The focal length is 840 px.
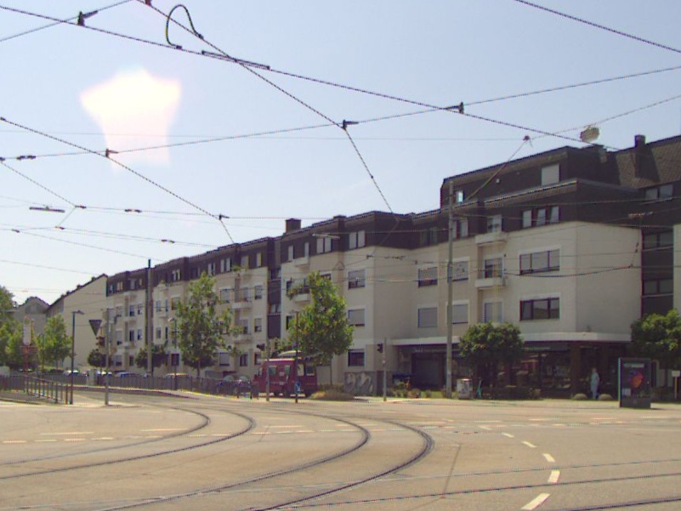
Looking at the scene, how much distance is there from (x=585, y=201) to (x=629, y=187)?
4.46 meters

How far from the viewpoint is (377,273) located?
6134cm

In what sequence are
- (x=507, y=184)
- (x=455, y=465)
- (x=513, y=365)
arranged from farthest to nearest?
(x=507, y=184) → (x=513, y=365) → (x=455, y=465)

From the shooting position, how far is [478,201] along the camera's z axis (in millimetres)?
58117

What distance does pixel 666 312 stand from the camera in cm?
4863

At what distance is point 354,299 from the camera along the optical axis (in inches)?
2438

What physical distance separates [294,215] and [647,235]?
29.6 m

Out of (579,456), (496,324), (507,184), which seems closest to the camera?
(579,456)

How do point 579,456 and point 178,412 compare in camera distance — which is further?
point 178,412

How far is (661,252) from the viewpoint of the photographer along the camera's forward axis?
54.7 metres

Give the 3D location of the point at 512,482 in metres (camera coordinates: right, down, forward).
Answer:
(2.32, 3.00, 11.72)

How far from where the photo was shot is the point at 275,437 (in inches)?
693

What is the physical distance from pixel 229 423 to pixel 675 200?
40.1 m

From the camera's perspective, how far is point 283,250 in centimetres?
6961

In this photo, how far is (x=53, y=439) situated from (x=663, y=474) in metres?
11.2

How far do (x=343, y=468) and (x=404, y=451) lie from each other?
10.6 feet

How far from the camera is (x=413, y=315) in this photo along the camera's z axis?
6212cm

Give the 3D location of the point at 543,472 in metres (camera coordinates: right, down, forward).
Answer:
(3.00, 3.13, 12.89)

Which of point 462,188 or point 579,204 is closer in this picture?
point 579,204

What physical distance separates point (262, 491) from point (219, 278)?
220ft

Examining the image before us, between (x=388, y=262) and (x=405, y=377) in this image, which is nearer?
(x=405, y=377)

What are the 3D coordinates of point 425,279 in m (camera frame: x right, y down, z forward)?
(5.82, 1.75, 61.38)

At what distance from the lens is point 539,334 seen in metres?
53.3
